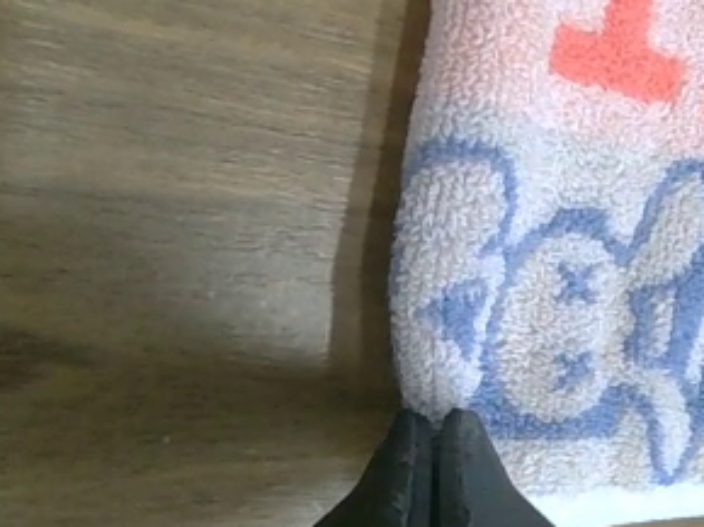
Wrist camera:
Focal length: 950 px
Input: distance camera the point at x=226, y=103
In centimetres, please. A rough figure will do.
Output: 14 cm
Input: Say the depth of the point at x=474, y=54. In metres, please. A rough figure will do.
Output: 0.15 m
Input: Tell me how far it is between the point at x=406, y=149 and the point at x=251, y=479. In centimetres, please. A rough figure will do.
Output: 6 cm
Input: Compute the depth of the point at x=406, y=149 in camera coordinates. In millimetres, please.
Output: 155 mm
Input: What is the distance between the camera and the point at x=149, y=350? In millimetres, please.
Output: 140 mm
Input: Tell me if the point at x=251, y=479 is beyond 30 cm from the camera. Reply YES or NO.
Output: NO
